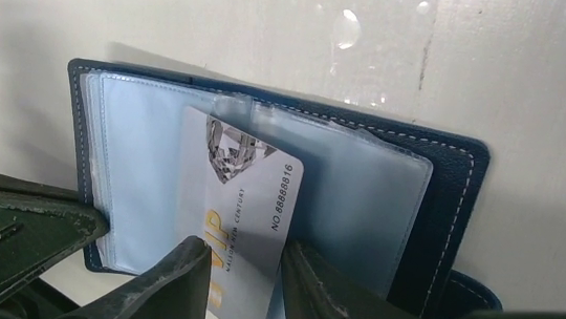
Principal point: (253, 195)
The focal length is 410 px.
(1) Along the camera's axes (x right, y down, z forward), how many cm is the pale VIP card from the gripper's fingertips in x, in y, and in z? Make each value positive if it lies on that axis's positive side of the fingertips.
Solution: (-0.2, -2.3, -1.0)
